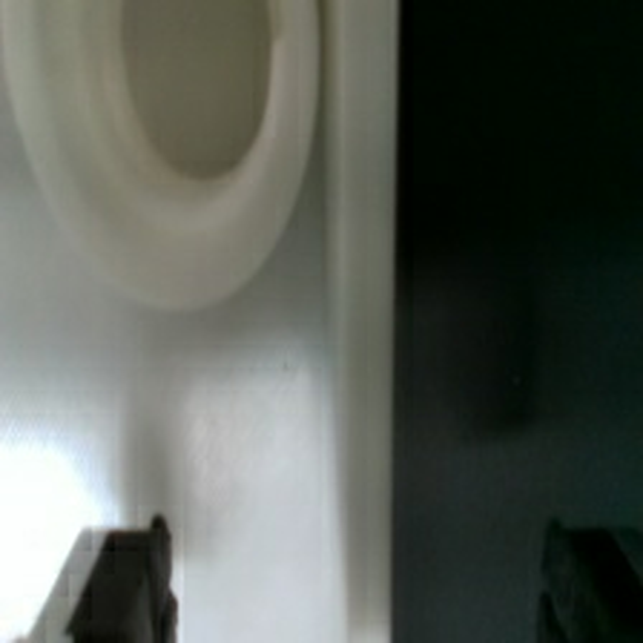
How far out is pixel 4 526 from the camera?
0.335 ft

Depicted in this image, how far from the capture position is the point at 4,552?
103 mm
